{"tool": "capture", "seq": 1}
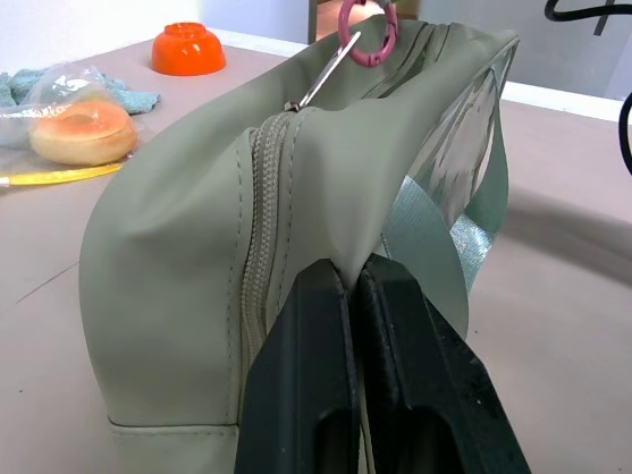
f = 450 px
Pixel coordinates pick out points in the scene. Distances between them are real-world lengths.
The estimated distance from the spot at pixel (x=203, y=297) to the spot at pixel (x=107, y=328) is 3 cm.
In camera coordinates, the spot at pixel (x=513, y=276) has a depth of 30 cm.
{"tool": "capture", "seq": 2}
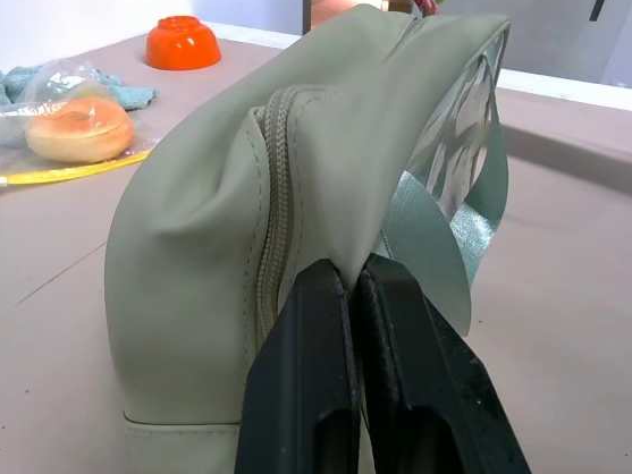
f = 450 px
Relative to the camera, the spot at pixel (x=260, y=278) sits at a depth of 11 cm.
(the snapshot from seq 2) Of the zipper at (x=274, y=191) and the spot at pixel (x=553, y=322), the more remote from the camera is the spot at pixel (x=553, y=322).
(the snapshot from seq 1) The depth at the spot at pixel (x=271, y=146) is 10 cm.
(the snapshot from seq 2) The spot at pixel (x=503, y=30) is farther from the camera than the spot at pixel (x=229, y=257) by 4 cm.
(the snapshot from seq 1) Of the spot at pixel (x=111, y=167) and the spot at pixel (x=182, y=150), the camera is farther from the spot at pixel (x=111, y=167).
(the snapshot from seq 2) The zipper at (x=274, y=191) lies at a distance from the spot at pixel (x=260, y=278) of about 2 cm.
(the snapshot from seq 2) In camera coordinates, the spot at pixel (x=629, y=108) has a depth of 53 cm.
